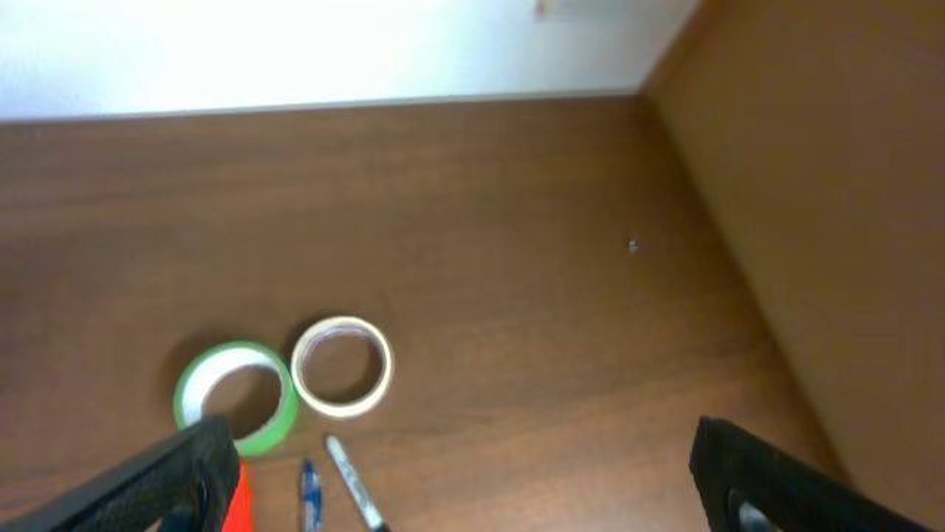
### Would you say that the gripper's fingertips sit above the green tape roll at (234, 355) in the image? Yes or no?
No.

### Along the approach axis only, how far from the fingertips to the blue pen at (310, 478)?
About 226 mm, forward only.

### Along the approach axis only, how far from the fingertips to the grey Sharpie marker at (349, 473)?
About 231 mm, forward only.

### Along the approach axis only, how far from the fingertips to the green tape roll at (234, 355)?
About 270 mm, forward only.

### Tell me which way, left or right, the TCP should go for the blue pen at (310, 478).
Pretty sure it's left.

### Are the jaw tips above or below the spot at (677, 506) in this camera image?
In the camera image, the jaw tips are above the spot at (677, 506).

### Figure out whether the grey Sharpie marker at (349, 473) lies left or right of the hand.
Should be left.

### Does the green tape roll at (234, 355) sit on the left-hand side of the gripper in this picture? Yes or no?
Yes.

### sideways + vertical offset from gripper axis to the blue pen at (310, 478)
Go 138 mm left and 269 mm down.

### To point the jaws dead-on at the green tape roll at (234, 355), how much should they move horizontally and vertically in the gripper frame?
Go 205 mm left and 172 mm down.

